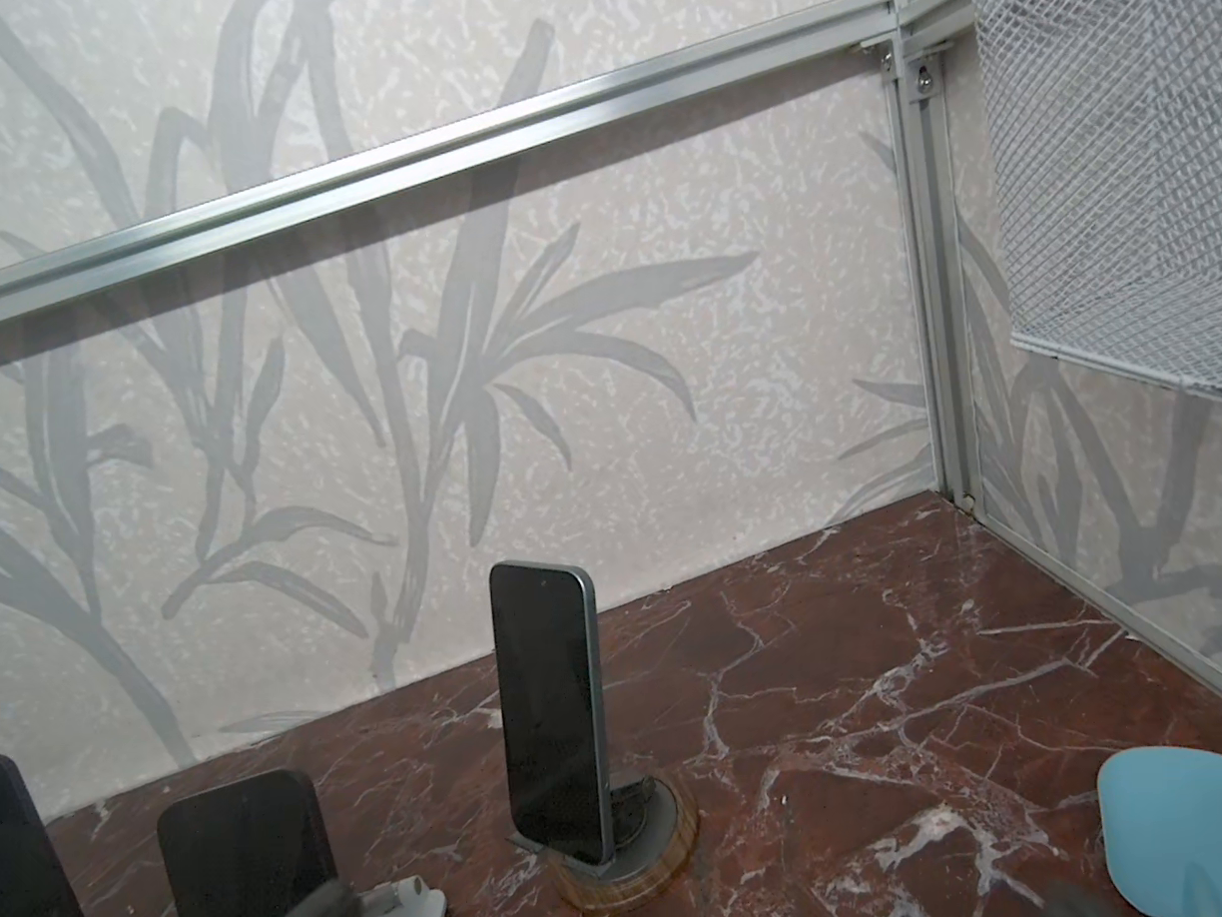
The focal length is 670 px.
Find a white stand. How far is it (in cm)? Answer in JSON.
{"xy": [406, 906], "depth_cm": 39.6}
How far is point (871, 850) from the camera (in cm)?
35.8
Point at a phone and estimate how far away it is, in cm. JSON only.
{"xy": [539, 602], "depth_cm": 34.3}
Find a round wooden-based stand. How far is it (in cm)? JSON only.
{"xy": [599, 889], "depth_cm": 37.5}
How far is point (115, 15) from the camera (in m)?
0.465
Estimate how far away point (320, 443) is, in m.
0.591
